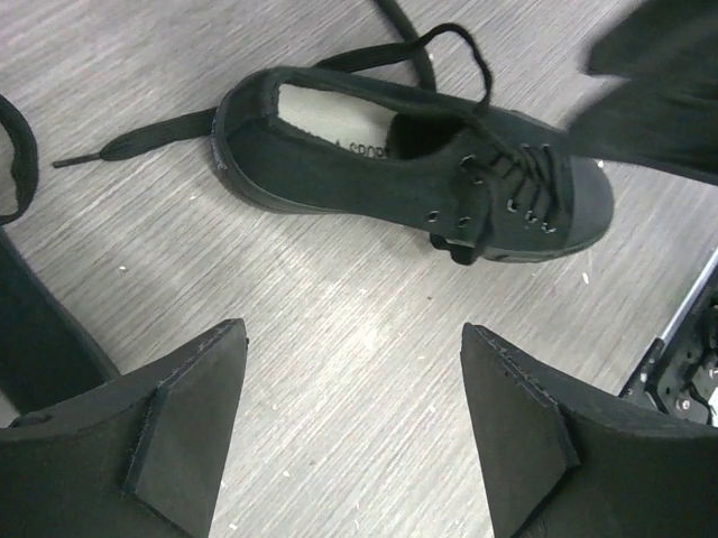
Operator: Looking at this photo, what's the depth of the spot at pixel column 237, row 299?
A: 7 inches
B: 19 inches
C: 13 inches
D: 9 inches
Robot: D
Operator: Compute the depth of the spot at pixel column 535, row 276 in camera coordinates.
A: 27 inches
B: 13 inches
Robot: B
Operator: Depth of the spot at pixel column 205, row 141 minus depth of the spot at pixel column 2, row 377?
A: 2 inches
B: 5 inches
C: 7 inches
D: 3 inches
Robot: D
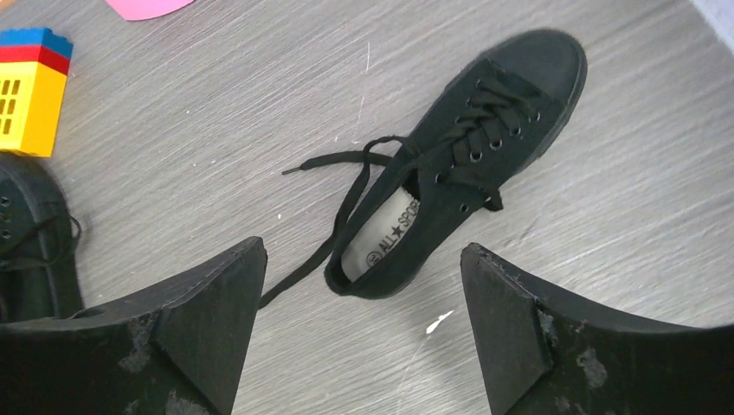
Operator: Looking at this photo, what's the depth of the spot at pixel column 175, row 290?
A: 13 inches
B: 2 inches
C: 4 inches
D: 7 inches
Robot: C
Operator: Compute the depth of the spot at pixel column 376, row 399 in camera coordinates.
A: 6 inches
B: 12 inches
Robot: B
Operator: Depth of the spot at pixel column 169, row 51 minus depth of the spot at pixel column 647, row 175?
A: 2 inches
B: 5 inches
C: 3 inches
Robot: B
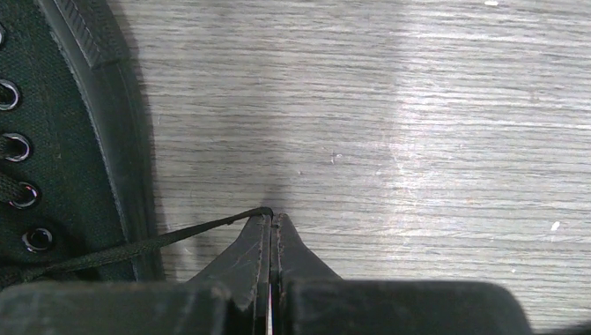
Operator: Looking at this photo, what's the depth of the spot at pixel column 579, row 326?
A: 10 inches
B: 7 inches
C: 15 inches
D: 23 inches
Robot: B
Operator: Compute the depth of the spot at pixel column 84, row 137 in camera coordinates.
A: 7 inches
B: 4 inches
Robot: B
